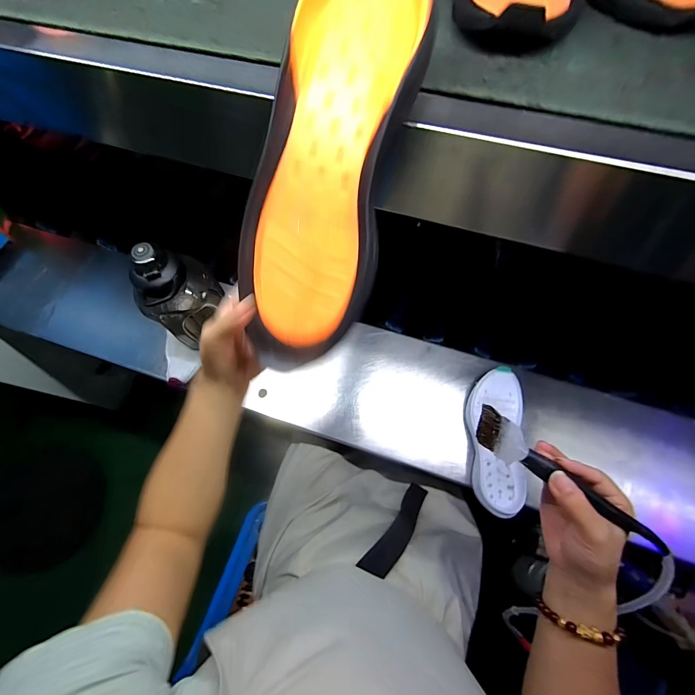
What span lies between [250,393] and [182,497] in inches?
11.56

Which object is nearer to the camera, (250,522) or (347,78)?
(347,78)

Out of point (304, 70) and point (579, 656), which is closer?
point (304, 70)

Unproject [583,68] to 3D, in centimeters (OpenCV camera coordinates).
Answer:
(20.9, -24.6, 27.8)

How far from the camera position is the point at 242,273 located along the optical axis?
0.877 ft

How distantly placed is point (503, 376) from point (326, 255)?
44.6cm

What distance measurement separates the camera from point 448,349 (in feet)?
2.049

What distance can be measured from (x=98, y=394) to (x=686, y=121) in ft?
4.955

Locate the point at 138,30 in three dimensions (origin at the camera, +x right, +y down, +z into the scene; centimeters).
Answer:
(-21.2, -32.2, 32.0)

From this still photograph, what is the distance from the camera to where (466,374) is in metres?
0.607

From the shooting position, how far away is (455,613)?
365mm

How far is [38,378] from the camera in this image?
0.895 m

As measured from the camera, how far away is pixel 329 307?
0.838 ft

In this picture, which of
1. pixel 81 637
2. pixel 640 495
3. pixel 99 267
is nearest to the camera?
pixel 81 637

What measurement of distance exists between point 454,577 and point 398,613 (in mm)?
138

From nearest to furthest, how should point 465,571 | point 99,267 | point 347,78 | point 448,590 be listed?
point 347,78, point 448,590, point 465,571, point 99,267

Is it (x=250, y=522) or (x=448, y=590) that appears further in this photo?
(x=250, y=522)

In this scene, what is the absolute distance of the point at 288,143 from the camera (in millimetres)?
249

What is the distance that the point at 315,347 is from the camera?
25.8 centimetres

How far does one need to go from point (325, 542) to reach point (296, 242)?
15.26 inches

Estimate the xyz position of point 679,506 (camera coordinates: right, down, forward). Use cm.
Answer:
(53.8, 25.9, 51.0)

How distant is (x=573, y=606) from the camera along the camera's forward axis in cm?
27.3

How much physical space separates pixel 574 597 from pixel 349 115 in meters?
0.439
